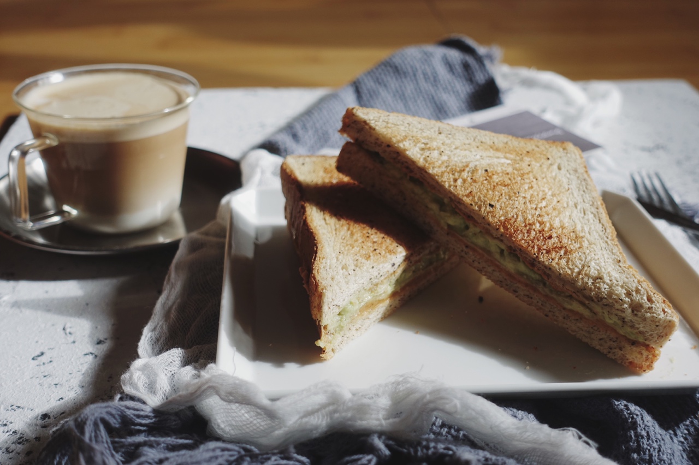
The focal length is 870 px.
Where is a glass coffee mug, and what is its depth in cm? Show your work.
Position in the image: (105, 145)
Edges: (12, 214), (194, 79)
Apparent size = sqrt((194 - 12)**2 + (214 - 79)**2) = 227 px
Real size ~ 10.4 cm
Distance from the camera = focal length * real size / apparent size = 870 * 10.4 / 227 = 39.9 cm
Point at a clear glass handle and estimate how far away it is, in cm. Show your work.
Position in the image: (22, 186)
Edges: (25, 142), (34, 230)
Apparent size = sqrt((34 - 25)**2 + (230 - 142)**2) = 88 px
Real size ~ 4.0 cm
Distance from the camera = focal length * real size / apparent size = 870 * 4.0 / 88 = 39.5 cm
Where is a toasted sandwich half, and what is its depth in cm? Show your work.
Position in the image: (514, 222)
Edges: (349, 110), (670, 334)
Apparent size = sqrt((670 - 349)**2 + (334 - 110)**2) = 391 px
Real size ~ 17.0 cm
Distance from the camera = focal length * real size / apparent size = 870 * 17.0 / 391 = 37.8 cm
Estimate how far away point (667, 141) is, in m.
0.545
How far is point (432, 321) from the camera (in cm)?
37.0
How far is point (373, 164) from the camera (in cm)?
40.5
